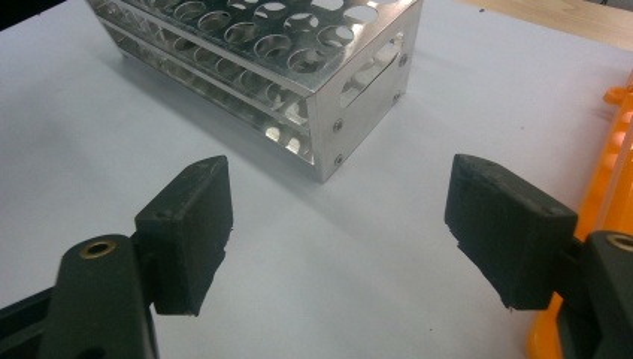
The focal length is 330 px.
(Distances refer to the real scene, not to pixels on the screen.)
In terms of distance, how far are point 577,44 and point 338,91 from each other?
0.23m

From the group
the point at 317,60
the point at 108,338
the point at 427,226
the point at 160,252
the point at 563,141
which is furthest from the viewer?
the point at 563,141

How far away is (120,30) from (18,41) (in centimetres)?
17.1

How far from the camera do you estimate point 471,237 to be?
9.0 centimetres

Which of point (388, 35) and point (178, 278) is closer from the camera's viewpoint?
point (178, 278)

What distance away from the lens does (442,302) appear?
16.1cm

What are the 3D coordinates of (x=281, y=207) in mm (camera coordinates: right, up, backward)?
(-21, -17, -199)

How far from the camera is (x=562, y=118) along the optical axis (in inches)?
8.62

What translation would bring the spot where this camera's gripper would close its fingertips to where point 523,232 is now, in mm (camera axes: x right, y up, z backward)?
(38, -5, 40)

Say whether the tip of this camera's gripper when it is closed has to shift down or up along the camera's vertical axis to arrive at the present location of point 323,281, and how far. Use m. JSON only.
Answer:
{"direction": "down", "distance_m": 0.048}

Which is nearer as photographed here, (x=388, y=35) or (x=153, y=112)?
(x=388, y=35)

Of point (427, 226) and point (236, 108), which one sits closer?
point (427, 226)

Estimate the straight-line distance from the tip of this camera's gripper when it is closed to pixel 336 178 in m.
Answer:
0.10

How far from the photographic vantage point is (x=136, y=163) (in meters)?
0.23

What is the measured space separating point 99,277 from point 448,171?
0.19m

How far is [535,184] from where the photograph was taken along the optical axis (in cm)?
19.3

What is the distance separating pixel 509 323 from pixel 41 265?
257 millimetres

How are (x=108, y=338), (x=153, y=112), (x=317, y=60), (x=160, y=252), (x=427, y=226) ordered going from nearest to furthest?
(x=108, y=338)
(x=160, y=252)
(x=317, y=60)
(x=427, y=226)
(x=153, y=112)

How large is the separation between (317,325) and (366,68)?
139 mm

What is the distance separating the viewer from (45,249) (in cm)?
19.6

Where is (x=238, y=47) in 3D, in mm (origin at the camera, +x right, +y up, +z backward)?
(-41, 69, -170)

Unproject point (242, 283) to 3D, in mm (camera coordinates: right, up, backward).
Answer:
(-40, -56, -175)

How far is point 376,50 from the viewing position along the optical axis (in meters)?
0.17

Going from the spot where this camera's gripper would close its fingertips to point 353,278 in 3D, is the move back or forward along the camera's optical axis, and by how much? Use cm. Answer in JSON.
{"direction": "forward", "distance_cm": 5.9}

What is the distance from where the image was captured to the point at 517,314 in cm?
15.5

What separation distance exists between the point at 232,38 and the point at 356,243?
13.2 cm

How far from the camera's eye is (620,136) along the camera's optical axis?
0.599ft
